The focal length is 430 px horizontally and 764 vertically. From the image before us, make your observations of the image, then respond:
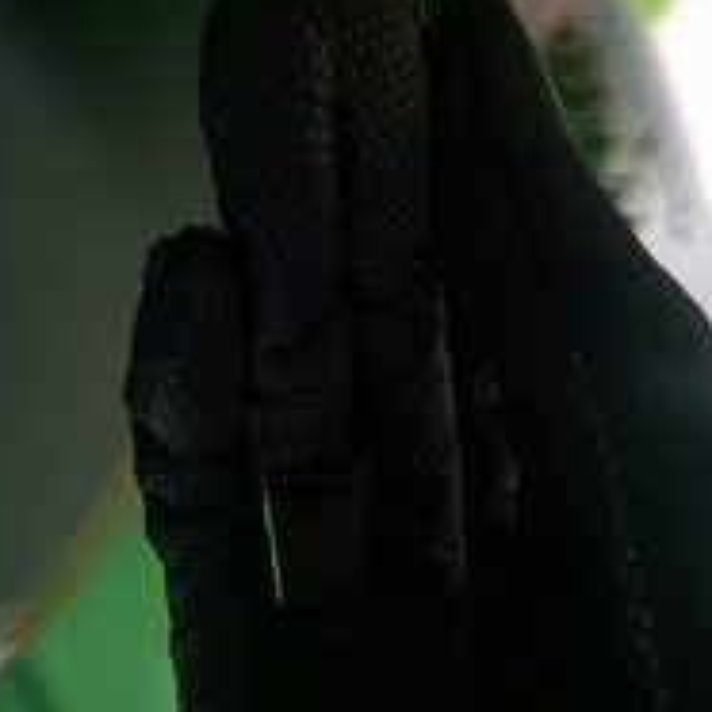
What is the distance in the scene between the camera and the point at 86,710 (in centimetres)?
42.7

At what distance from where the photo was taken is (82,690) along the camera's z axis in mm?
426

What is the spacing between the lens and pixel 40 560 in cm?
28.5

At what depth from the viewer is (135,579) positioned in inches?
17.10

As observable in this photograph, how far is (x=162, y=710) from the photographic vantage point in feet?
1.430

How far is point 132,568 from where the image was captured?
43.4cm
